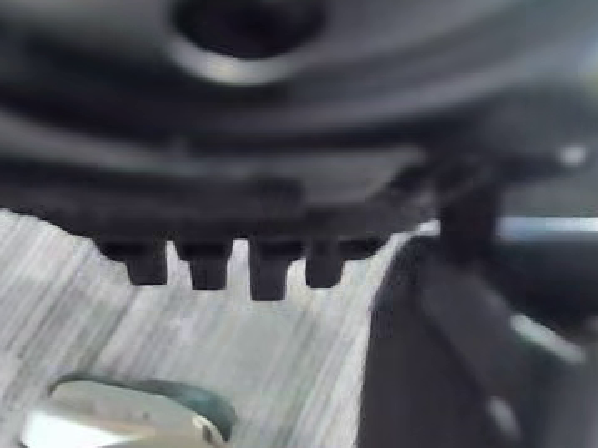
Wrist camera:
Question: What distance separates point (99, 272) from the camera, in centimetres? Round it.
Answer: roughly 55 centimetres

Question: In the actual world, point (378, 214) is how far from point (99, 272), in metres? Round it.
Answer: roughly 0.54 metres

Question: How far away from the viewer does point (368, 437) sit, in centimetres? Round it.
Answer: roughly 6 centimetres

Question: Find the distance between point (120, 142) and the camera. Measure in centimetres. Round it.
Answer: roughly 5 centimetres

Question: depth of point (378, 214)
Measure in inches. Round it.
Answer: roughly 3 inches

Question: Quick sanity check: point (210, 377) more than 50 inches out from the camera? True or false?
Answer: false

